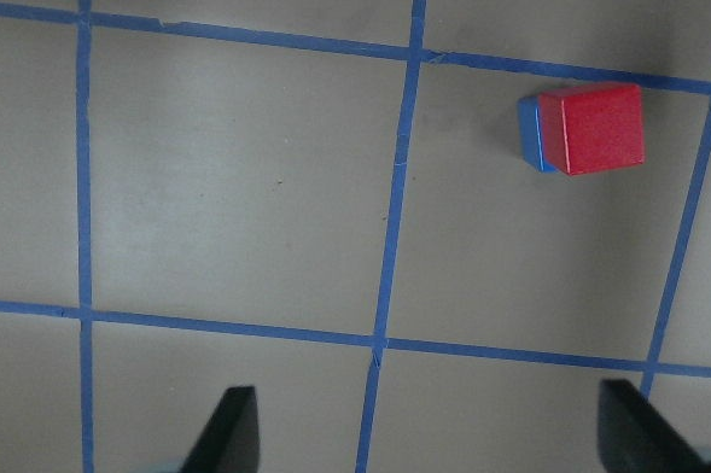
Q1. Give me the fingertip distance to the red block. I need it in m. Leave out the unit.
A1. 0.237

